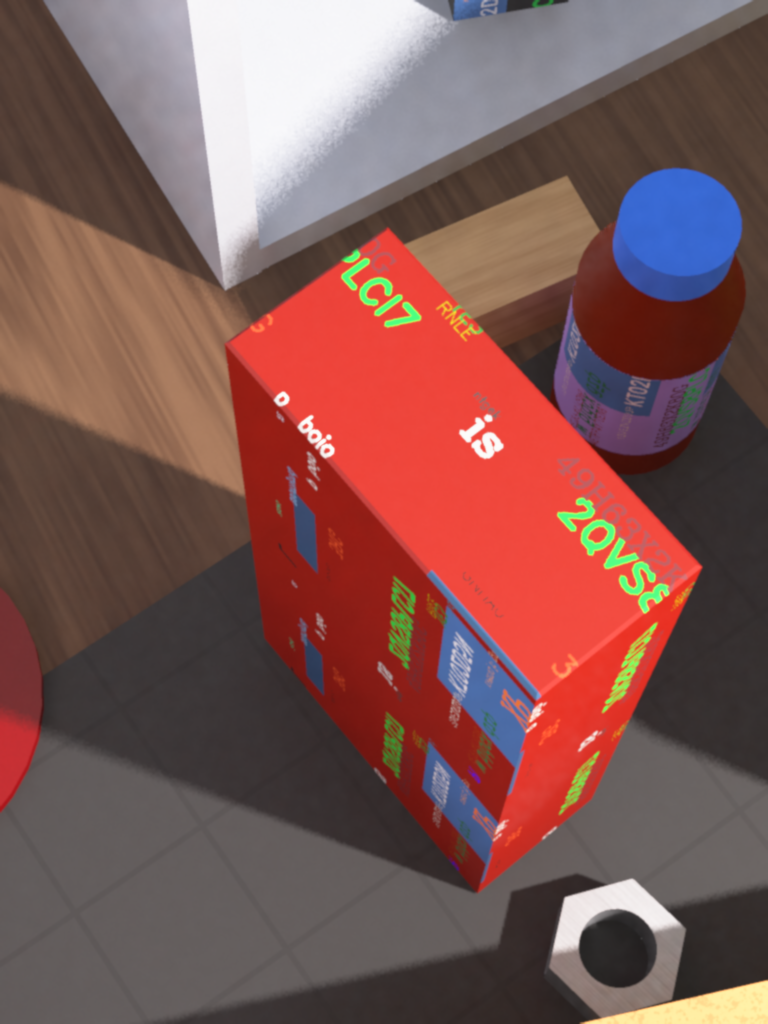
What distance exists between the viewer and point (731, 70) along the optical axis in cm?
63.3

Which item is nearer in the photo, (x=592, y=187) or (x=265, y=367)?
(x=265, y=367)

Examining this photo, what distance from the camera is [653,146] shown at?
2.040 ft

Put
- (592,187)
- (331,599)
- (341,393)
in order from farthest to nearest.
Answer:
(592,187), (331,599), (341,393)

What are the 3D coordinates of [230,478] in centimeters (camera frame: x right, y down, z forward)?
(-4.5, -1.0, 57.9)

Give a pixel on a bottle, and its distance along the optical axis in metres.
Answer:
(651, 320), 0.501 metres

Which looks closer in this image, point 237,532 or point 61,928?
point 61,928

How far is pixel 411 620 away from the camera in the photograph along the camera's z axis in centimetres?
40.2

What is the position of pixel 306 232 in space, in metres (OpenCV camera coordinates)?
(-0.023, -0.084, 0.599)

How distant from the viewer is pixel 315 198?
0.599 m

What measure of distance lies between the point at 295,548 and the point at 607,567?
10.1 centimetres

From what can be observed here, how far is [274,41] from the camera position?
61.9 cm

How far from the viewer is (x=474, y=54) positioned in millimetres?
618

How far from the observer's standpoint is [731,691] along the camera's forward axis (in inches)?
21.92

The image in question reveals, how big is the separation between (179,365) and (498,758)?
21.8 centimetres

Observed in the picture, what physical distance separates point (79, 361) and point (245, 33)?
0.118 meters

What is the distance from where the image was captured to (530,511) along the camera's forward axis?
37.4 centimetres

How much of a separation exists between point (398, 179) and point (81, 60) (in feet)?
0.367
